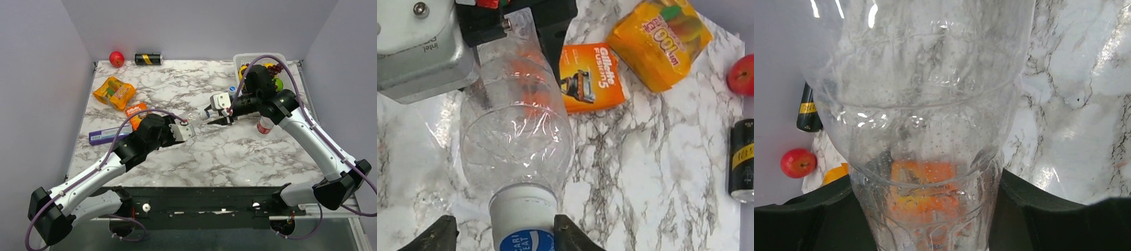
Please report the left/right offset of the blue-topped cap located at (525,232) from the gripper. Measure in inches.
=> Right by 0.4in
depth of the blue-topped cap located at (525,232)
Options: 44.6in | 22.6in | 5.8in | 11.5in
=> 5.8in
